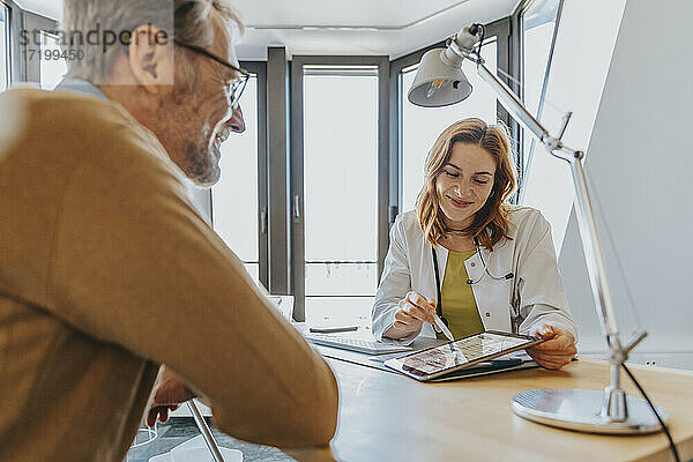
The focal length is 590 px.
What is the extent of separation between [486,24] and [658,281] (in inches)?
59.8

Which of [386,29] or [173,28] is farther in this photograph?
[386,29]

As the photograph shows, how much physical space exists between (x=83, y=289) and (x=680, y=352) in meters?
2.43

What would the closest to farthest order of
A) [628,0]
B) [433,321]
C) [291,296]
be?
[433,321] < [628,0] < [291,296]

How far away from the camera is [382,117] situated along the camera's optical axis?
11.7ft

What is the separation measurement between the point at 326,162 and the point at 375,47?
731mm

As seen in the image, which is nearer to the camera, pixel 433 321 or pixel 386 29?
pixel 433 321

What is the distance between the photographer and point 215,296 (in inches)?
19.4

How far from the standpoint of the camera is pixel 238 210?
365cm

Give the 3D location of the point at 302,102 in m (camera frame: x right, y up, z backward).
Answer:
(-0.27, 0.78, -3.60)

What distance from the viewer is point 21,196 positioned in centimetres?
47

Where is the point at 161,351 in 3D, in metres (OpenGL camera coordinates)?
(-0.15, -0.10, -0.48)

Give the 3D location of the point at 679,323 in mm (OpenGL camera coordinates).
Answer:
(1306, -364, -2320)

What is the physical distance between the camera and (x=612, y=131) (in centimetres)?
201

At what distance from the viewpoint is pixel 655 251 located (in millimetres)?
2189

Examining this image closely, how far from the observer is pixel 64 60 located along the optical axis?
0.69 metres

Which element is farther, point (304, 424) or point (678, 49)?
point (678, 49)

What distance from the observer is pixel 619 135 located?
79.4 inches

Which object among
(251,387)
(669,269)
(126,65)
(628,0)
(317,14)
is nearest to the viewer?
(251,387)

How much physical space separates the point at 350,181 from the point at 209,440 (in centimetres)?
269

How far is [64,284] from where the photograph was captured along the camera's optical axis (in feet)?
1.53

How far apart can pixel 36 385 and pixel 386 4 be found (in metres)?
2.69

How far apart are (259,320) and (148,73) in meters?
0.32
